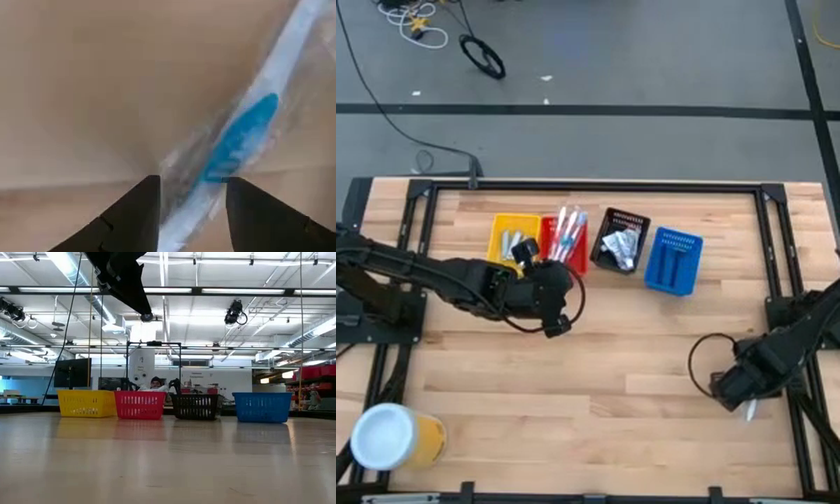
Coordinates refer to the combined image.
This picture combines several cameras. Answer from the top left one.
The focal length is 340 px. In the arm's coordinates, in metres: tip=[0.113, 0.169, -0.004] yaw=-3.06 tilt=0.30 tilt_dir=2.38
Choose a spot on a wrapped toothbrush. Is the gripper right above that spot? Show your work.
Wrapped toothbrush: at (254, 130)
Going straight down, the gripper lands at: (196, 175)
Error right in the picture ≈ 0.018 m
Error up in the picture ≈ 0.017 m
Picture right, in the arm's axes = (cos(yaw), sin(yaw)) = (cos(-3.06), sin(-3.06)) = (-0.997, -0.082)
Picture up, in the arm's axes = (-sin(yaw), cos(yaw)) = (0.082, -0.997)
Move = error right × picture right + error up × picture up = 0.018 × (-0.997, -0.082) + 0.017 × (0.082, -0.997) = (-0.017, -0.018) m
Target = tip + move = (0.113, 0.169) + (-0.017, -0.018) = (0.096, 0.151) m
Length of the move = √((-0.017)² + (-0.018)²) = 0.025 m
Lined up (within 0.02 m)? 0.025 ≥ 0.02, so no
